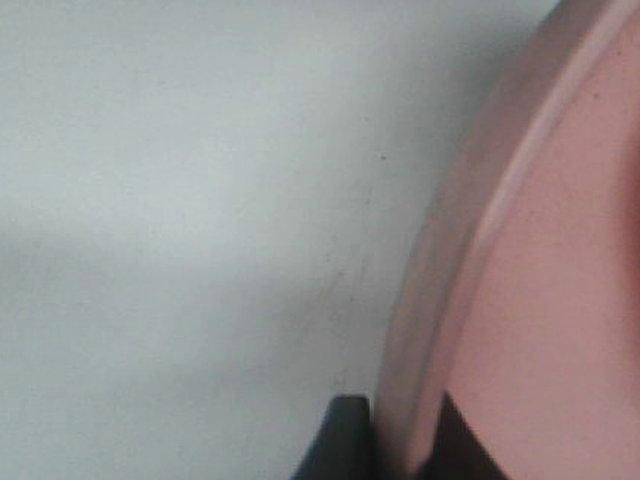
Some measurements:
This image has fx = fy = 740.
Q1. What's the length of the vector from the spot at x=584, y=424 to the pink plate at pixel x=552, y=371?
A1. 1.3 cm

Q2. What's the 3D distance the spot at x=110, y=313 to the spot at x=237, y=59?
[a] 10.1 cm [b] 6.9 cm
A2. [b]

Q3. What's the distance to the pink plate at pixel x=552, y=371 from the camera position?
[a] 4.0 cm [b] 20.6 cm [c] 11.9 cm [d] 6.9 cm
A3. [c]

